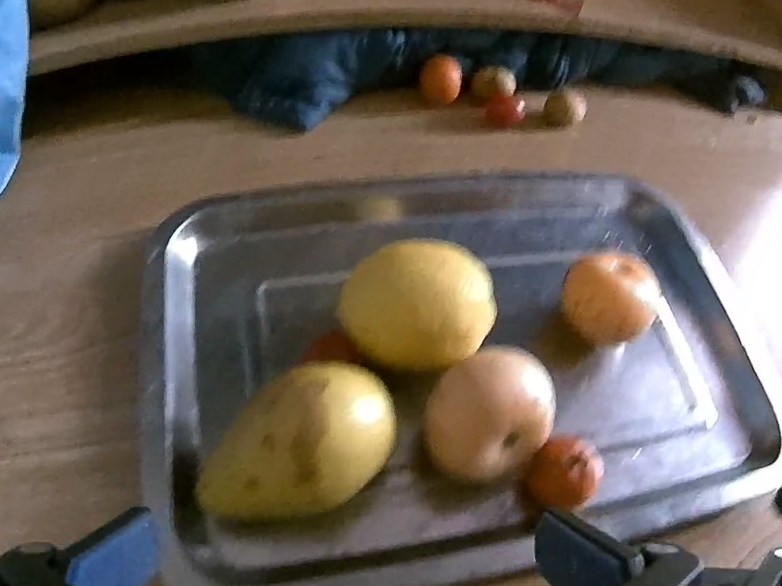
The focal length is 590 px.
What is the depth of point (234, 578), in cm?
20.3
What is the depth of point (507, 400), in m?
0.206
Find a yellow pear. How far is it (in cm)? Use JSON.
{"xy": [299, 440], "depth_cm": 18.7}
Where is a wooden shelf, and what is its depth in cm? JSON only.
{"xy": [422, 8], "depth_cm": 31.4}
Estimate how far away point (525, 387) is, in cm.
20.9
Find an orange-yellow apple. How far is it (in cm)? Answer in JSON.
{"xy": [608, 295], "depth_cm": 24.1}
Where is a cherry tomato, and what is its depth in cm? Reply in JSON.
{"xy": [332, 346], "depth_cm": 23.9}
